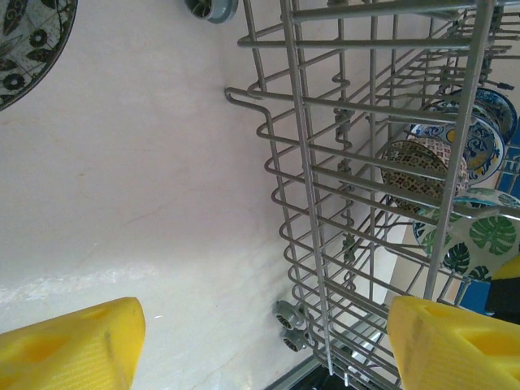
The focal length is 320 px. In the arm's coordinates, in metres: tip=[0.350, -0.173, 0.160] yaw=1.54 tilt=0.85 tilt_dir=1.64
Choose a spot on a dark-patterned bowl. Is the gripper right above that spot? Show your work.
Dark-patterned bowl: pixel (28, 36)
Spot straight below the gripper: (81, 198)
Offset right in the picture ≈ -0.018 m
Offset up in the picture ≈ 0.079 m
Picture right, in the arm's axes = (cos(yaw), sin(yaw)) = (cos(1.54), sin(1.54)) = (0.031, 1.000)
Picture up, in the arm's axes = (-sin(yaw), cos(yaw)) = (-1.000, 0.031)
Move = offset right × picture right + offset up × picture up = -0.018 × (0.031, 1.000) + 0.079 × (-1.000, 0.031) = (-0.080, -0.016) m
Goal = tip + move = (0.350, -0.173) + (-0.080, -0.016) = (0.270, -0.189) m
Distance to move = √((-0.080)² + (-0.016)²) = 0.082 m
Lined up (within 0.02 m)? 0.082 ≥ 0.02, so no
